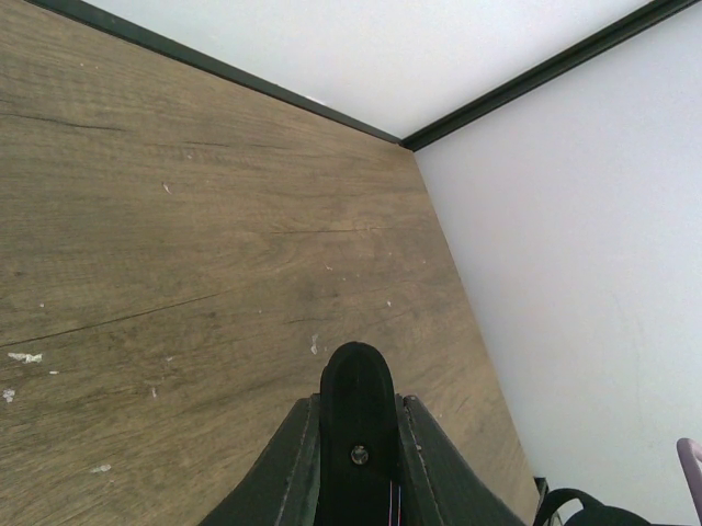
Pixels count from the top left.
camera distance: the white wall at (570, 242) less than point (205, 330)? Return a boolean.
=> false
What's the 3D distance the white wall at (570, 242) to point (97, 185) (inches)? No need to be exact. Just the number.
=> 30
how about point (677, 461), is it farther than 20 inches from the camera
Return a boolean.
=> true
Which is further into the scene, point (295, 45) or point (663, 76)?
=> point (663, 76)
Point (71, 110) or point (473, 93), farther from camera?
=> point (473, 93)
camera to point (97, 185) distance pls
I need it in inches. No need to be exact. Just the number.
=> 11
